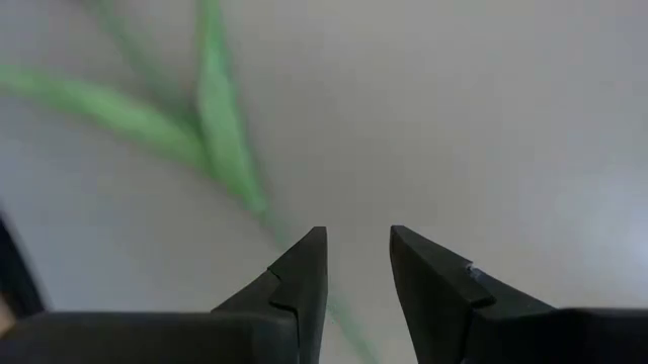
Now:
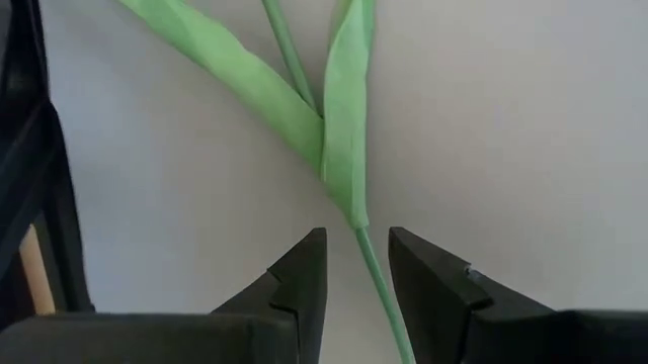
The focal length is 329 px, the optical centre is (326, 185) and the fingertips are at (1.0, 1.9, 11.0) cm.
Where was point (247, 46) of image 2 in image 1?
[133, 105]
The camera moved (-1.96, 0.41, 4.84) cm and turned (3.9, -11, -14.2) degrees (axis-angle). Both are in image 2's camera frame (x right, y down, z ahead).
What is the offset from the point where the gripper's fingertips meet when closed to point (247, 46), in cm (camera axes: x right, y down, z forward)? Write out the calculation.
Same point in image 1: (133, 105)
Lens distortion: small
With the camera's turn undone = (133, 105) rotated by (-3.9, 11, 14.2) degrees = (232, 101)
Disparity in y = 101 − 46 = 55 px
Pixels from centre = 101 − 185 = -84 px
Depth = (focal length × move down − pixels from centre × move ahead) ÷ disparity = (329 × 0.41 − (-84) × 4.84) ÷ 55 = (134.89 − (-406.56)) ÷ 55 = 541.45 ÷ 55 = 9.8 cm
Right of the camera = (x − centre x) × depth ÷ focal length = (247 − 326) × 9.8 ÷ 329 = -2.4 cm
Down from the camera = (y − centre y) × depth ÷ focal length = (46 − 185) × 9.8 ÷ 329 = -4.1 cm
Offset = (right, down, depth) − fingertips = (-2.4, -4.1, 9.8) − (1.0, 1.9, 11.0) = (-3.4, -6.0, -1.2) cm
If I closed now, would that point be between the fingertips? no
